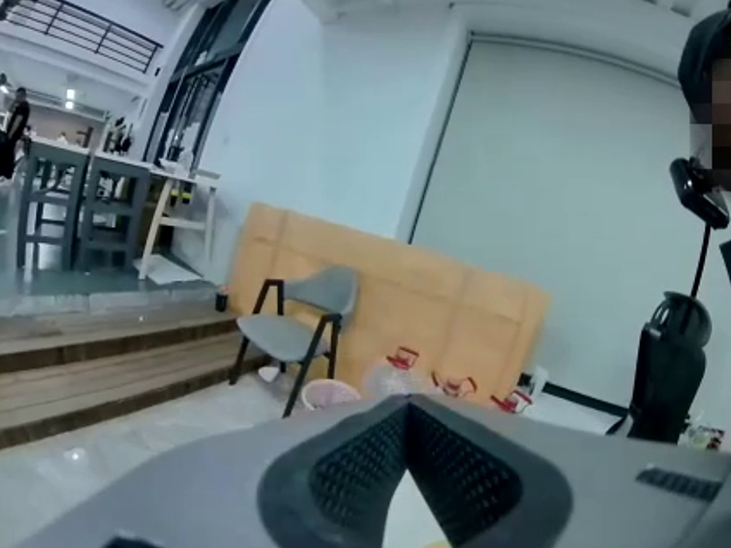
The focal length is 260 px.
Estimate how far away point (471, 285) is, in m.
1.09
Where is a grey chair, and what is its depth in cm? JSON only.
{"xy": [281, 335], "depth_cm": 102.1}
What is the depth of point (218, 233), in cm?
150.6
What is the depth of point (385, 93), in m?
1.25
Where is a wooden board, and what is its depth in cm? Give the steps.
Location: (404, 288)
Edge pixels: (361, 385), (402, 243)
Apparent span = sqrt((402 - 361)^2 + (385 - 243)^2) = 148 px
Physical span ≈ 66.2 cm
Depth = focal length * physical span / apparent span = 260 * 66.2 / 148 = 116.3 cm
